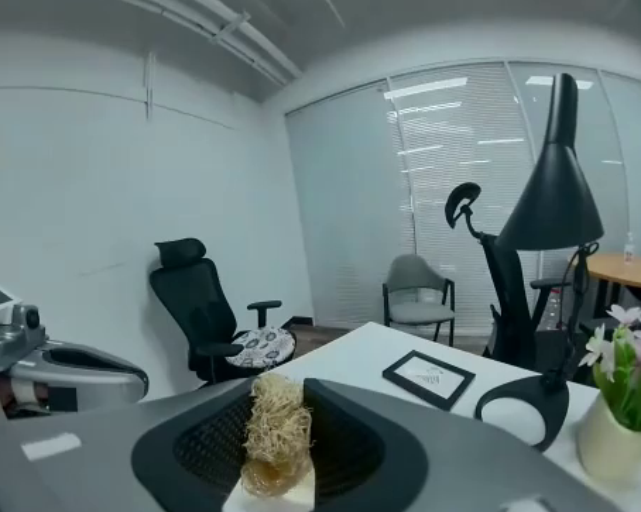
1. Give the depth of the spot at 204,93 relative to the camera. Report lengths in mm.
approx. 1427 mm
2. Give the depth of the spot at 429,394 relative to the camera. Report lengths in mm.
approx. 316 mm
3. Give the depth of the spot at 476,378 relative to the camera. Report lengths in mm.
approx. 337 mm
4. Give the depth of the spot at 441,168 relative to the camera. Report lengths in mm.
approx. 1641 mm
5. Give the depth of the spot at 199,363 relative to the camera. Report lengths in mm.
approx. 879 mm
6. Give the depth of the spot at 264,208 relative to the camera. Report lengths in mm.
approx. 1988 mm
